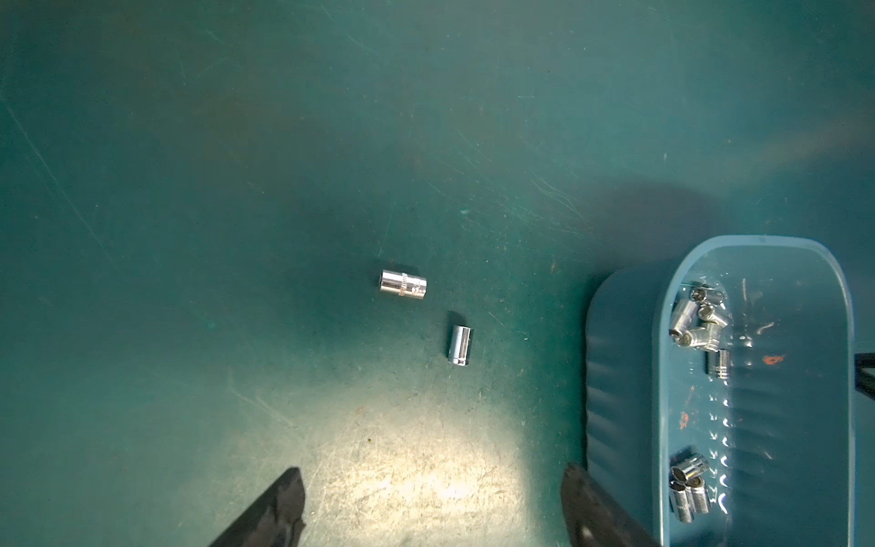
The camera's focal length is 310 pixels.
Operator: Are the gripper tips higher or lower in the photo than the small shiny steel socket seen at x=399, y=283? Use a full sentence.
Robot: The gripper tips are lower in the photo.
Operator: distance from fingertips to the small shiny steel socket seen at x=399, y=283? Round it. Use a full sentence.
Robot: Measured from the fingertips, the small shiny steel socket seen at x=399, y=283 is 9 cm away.
